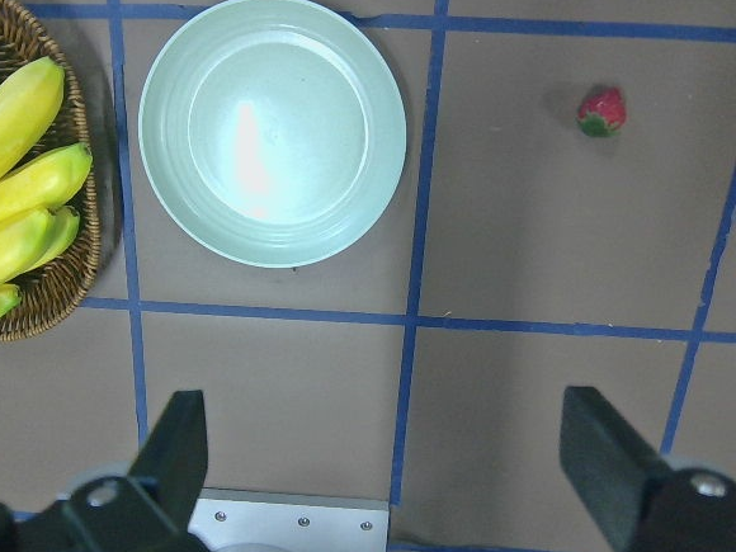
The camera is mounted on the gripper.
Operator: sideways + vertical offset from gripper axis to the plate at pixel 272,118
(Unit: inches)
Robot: The alignment correction needed for the plate at pixel 272,118 in the end effector's frame is 2.7 in to the left and 3.2 in up.
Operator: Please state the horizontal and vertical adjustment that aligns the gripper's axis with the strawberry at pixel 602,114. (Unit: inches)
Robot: Shift 6.5 in to the right and 3.2 in up.
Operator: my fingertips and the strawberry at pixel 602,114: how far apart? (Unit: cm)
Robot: 33.7 cm, roughly.
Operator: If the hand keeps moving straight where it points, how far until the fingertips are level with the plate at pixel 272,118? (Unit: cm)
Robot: That'd be 30.9 cm.
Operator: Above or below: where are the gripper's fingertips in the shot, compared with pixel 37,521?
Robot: The gripper's fingertips appear above pixel 37,521 in the shot.
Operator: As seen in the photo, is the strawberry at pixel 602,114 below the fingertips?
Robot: No.
